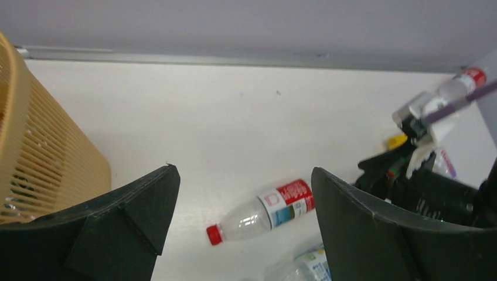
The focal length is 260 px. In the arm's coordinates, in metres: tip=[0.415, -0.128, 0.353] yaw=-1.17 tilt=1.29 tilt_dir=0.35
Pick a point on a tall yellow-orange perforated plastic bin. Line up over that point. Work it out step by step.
Tall yellow-orange perforated plastic bin: at (54, 166)
Where the gripper would land: (214, 222)
Gap right in the image ≈ -0.168 m
Gap up in the image ≈ 0.028 m
Image right, in the arm's axes = (cos(yaw), sin(yaw)) = (cos(-1.17), sin(-1.17)) = (0.390, -0.921)
Image up, in the arm's axes = (-sin(yaw), cos(yaw)) = (0.921, 0.390)
Move = gap right × image right + gap up × image up = -0.168 × (0.390, -0.921) + 0.028 × (0.921, 0.390) = (-0.040, 0.166) m
Target = tip + move = (0.415, -0.128) + (-0.040, 0.166) = (0.375, 0.038) m
Distance to move = √((-0.040)² + 0.166²) = 0.171 m
Already lined up (within 0.02 m)? 0.171 ≥ 0.02, so no
